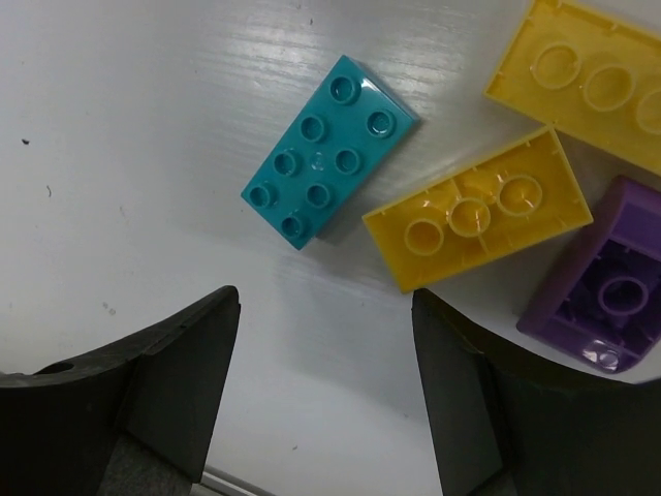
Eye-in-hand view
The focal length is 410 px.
Does the white table at <124, 124> sit beyond the 34 cm mark from the camera?
no
Does pixel <228, 301> sit beyond the 22 cm mark from the camera?
no
Does the loose teal brick at <331, 150> sit beyond the 7 cm mark from the camera?
yes
Does pixel <210, 61> sit beyond the 10 cm mark from the camera?
yes
Does pixel <109, 190> sit beyond the 46 cm mark from the camera?
no
